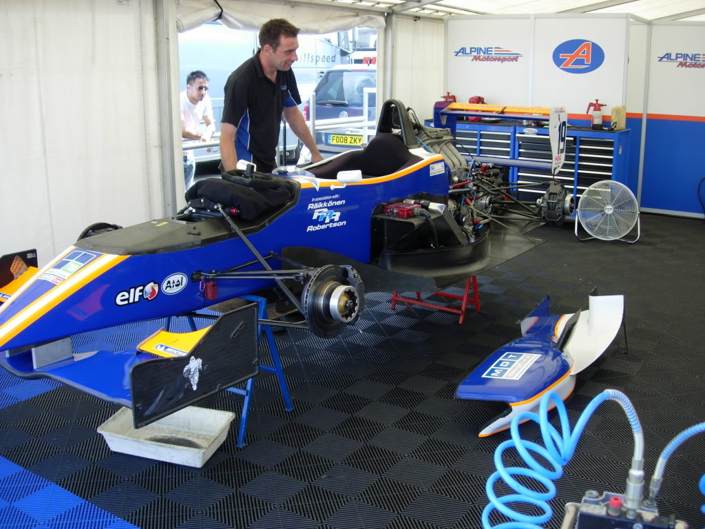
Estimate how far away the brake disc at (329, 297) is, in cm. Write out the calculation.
Edges: (330, 264), (330, 338)
Physical size ~ 27.5 cm
Apparent size = 338 - 264 = 74 px
Focal length ~ 770 px
Distance = focal length * physical size / apparent size = 770 * 27.5 / 74 = 286.1 cm
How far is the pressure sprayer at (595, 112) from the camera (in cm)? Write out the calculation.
Edges: (596, 99), (594, 129)
Physical size ~ 28.7 cm
Apparent size = sqrt((596 - 594)**2 + (129 - 99)**2) = 30 px
Distance = focal length * physical size / apparent size = 770 * 28.7 / 30 = 736.6 cm
